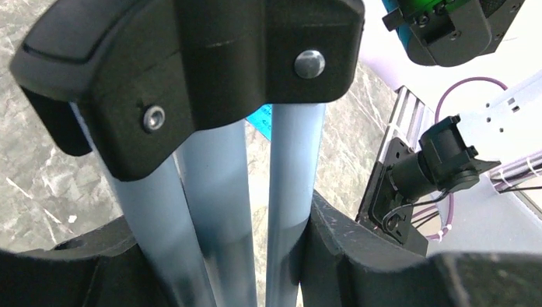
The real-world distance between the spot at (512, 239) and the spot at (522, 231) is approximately 6 centimetres.
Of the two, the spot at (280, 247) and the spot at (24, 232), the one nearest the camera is the spot at (280, 247).
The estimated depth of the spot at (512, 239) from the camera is 69 centimetres.
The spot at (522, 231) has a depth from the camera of 72 centimetres.
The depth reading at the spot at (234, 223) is 9 centimetres.
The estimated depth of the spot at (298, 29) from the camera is 6 centimetres.
